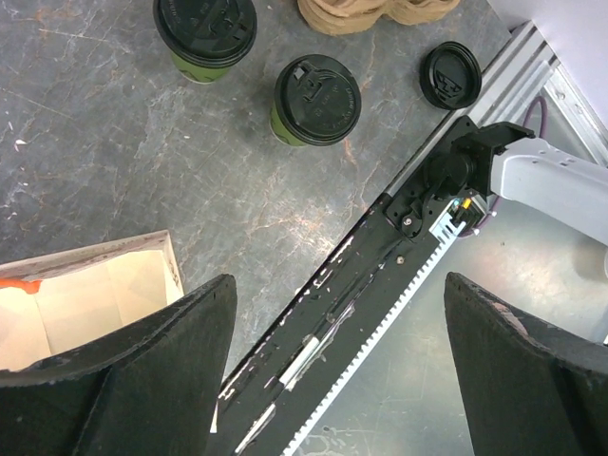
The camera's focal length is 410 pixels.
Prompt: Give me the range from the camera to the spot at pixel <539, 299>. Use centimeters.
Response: Around 64.3 cm

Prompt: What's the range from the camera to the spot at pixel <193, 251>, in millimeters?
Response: Around 493 mm

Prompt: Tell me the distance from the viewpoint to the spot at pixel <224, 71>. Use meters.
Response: Around 0.444 m

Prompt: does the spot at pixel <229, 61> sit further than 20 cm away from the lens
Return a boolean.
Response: True

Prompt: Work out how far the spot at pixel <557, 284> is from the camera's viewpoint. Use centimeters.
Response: Around 65.3 cm

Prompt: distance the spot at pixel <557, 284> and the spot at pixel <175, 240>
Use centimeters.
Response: Around 60.3 cm

